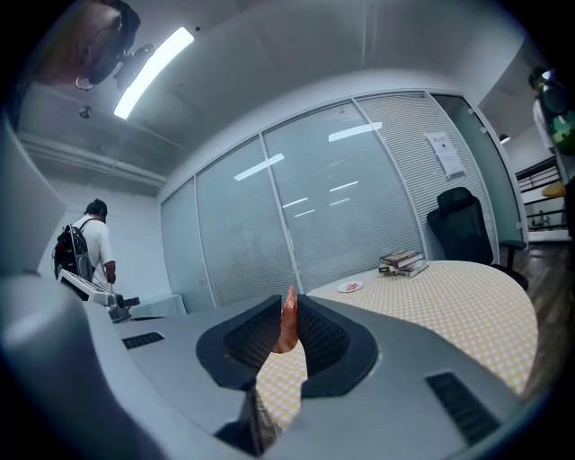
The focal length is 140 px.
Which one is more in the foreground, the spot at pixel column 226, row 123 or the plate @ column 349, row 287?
the plate @ column 349, row 287
